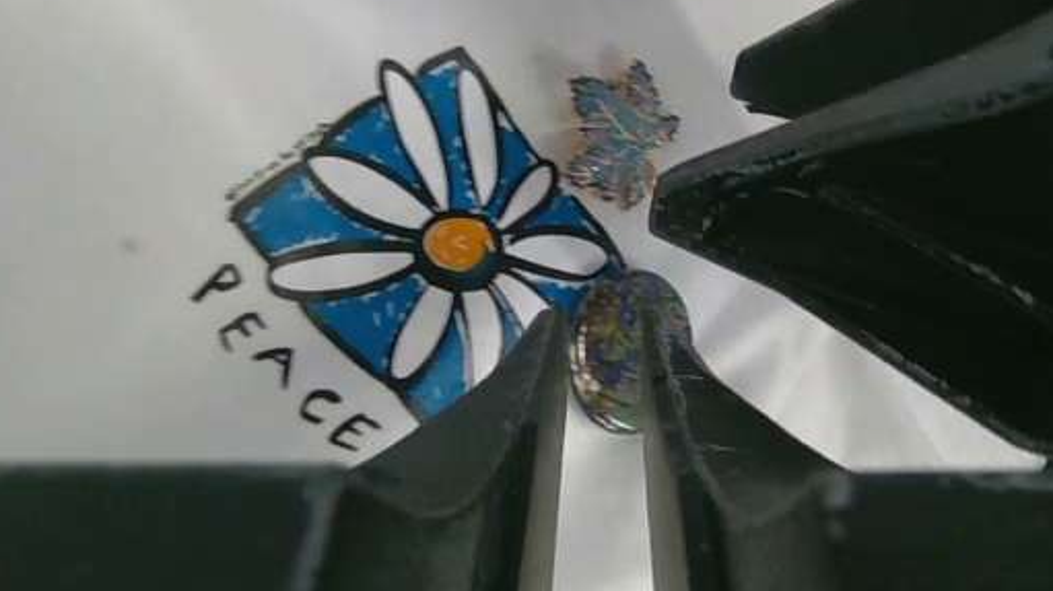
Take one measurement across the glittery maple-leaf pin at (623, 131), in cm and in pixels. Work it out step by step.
Actual size ≈ 3.7 cm
Edge pixels: (620, 204), (626, 71)
Size in pixels = sqrt((626 - 620)^2 + (204 - 71)^2) = 133 px
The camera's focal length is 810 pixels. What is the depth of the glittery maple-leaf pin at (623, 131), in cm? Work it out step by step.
Depth = focal length * actual size / size in pixels = 810 * 3.7 / 133 = 22.5 cm
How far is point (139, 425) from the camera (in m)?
0.153
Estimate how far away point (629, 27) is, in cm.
22.3
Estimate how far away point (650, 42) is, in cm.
22.7
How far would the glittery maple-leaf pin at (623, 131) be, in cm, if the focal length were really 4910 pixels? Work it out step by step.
Depth = focal length * actual size / size in pixels = 4910 * 3.7 / 133 = 136.6 cm
